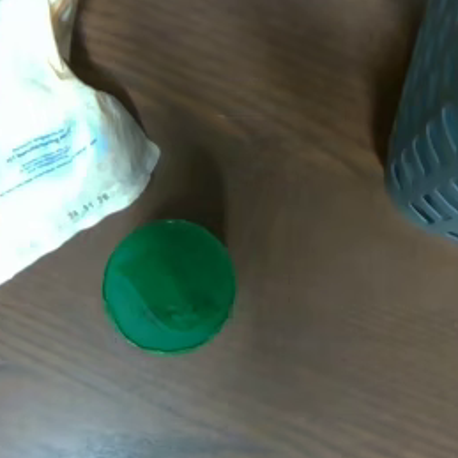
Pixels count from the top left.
depth to the green plastic lid at <170, 274> (inches): 11
camera-to-white pouch at <45, 154> distance (inches): 13
